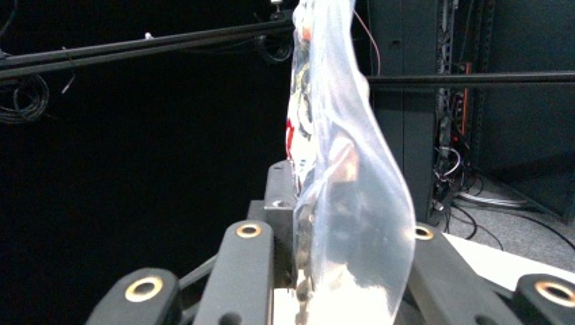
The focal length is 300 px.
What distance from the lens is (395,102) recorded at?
120.7cm

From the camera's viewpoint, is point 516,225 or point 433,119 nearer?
point 433,119

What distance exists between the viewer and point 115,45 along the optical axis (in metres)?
0.73

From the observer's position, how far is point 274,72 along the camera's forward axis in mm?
1179

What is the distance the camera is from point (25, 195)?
2.294ft

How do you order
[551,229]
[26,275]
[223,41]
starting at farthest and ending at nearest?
[551,229] → [223,41] → [26,275]

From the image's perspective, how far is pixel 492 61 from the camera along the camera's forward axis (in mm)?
1445

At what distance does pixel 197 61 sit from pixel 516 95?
1.37 m

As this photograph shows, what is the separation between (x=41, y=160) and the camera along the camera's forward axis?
0.71 m

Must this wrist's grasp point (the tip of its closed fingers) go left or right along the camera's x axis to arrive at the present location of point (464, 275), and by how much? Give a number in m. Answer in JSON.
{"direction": "right", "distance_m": 0.027}

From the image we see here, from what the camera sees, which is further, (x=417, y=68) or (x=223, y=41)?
(x=417, y=68)

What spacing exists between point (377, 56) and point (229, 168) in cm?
73.5

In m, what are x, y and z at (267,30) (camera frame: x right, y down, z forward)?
(-0.071, -0.487, 1.084)

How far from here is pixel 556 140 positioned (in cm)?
116.5

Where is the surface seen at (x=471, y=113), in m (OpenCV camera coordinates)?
(0.994, -0.266, 1.581)

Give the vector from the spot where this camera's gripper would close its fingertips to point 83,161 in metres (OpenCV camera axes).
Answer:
(-0.545, -0.008, 0.658)

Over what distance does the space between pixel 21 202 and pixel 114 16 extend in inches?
21.05

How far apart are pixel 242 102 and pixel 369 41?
566 millimetres

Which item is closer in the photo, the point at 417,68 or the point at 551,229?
the point at 417,68

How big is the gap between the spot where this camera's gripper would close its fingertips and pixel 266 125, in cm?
109.9

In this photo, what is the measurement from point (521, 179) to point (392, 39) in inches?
35.75

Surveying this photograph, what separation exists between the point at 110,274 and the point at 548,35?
71.01 inches

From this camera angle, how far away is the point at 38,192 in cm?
71.6

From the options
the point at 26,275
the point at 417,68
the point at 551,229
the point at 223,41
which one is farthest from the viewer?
the point at 551,229

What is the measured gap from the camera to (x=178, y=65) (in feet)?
2.98

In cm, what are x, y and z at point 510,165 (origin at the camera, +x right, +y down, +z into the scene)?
(107.7, 1.8, 141.0)

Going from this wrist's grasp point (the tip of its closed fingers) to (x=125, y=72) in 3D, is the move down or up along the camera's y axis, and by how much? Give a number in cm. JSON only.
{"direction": "up", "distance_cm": 25.4}
